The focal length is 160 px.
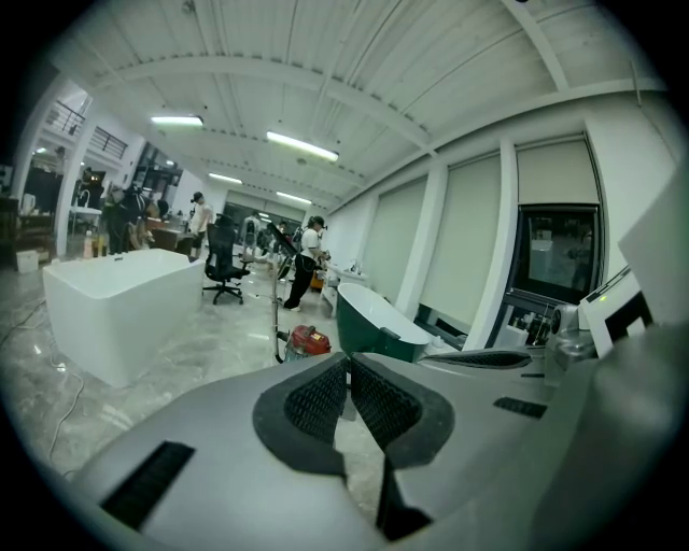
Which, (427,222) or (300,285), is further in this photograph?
(300,285)

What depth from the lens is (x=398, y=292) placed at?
2.293 metres

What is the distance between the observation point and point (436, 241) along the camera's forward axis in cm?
184.4

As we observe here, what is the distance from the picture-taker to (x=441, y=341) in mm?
1370

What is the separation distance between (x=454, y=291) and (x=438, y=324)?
795 millimetres

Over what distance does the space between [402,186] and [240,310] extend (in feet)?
10.872

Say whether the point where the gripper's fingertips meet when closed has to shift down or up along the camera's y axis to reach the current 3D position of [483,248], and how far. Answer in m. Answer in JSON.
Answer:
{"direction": "up", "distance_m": 0.288}

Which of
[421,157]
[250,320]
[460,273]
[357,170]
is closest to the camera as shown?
[460,273]

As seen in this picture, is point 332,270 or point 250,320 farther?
point 332,270

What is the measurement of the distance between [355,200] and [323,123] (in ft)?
7.997

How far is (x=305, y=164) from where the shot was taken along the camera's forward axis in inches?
104.98

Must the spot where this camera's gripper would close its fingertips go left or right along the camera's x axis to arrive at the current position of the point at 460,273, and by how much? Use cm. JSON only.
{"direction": "right", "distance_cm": 115.6}

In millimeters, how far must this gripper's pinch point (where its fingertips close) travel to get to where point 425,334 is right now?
1602

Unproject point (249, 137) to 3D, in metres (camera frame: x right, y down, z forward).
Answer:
(-1.972, -2.709, 2.392)

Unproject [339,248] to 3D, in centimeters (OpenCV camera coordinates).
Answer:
(-23.0, -68.2, 452.2)

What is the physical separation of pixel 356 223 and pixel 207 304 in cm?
336.9

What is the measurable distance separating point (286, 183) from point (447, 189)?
181.04 inches

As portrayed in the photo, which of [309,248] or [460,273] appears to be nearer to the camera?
[460,273]

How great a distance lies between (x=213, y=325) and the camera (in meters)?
1.349

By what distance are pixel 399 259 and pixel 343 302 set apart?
121.2cm

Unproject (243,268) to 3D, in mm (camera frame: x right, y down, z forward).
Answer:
(-1458, -53, 2057)

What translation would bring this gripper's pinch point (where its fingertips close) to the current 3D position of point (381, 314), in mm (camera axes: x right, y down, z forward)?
(401, 463, 1802)

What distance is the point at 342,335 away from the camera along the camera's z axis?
5.705 ft

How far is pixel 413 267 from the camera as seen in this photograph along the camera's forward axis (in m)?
1.886

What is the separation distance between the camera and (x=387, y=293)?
2.523 meters

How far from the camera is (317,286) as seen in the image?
3.845m

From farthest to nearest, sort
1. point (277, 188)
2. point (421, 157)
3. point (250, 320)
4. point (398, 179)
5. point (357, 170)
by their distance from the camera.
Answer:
point (277, 188) > point (357, 170) > point (398, 179) > point (421, 157) > point (250, 320)
